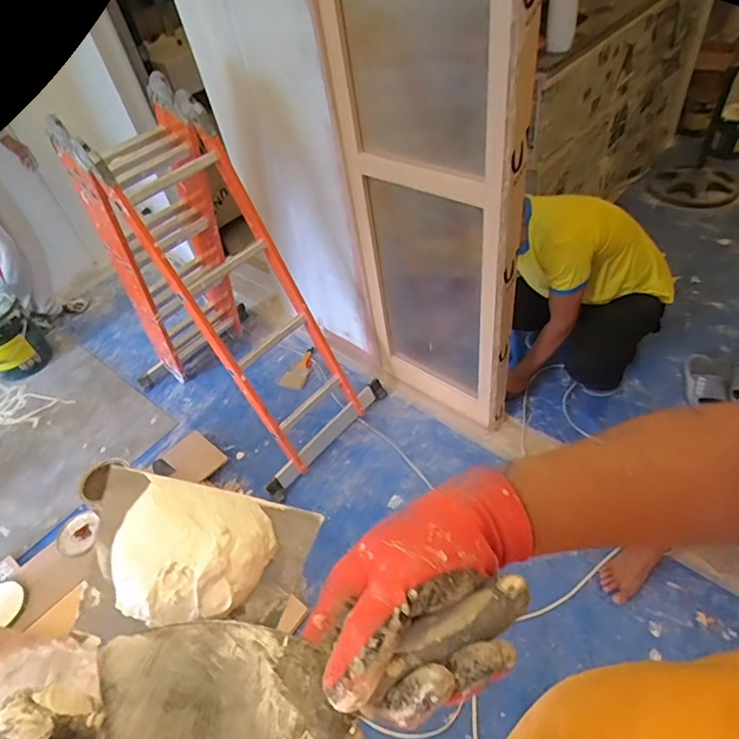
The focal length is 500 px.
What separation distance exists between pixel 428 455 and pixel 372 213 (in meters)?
0.808

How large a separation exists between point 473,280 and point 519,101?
0.691 m

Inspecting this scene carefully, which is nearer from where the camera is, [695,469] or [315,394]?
[695,469]

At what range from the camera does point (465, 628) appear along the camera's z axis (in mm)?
272

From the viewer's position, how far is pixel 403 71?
1.249 meters

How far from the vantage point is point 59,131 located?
46.55 inches

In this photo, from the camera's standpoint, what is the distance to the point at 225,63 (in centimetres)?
142.1

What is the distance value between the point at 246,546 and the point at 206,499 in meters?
0.044

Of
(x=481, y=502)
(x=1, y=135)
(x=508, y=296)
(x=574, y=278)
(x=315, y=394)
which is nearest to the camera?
(x=481, y=502)

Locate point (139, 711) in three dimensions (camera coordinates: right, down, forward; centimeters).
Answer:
(-11.1, 16.5, 24.3)

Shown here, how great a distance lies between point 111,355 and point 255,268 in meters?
0.742

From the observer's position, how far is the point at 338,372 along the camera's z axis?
1.698 m

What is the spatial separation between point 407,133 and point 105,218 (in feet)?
2.829

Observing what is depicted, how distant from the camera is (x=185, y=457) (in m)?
1.755

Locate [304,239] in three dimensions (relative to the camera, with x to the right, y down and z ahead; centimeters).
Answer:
(-22.7, -45.3, 174.5)

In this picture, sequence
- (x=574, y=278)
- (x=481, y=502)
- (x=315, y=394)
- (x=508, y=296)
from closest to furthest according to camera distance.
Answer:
(x=481, y=502)
(x=508, y=296)
(x=574, y=278)
(x=315, y=394)

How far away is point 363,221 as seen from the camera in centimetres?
144.8

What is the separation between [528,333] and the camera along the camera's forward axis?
5.983 ft

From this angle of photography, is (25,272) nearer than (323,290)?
No

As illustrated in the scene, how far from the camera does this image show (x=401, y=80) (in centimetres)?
127.8

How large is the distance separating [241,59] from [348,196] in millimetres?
458

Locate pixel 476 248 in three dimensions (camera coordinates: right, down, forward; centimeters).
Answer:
(29.7, -33.6, 139.6)
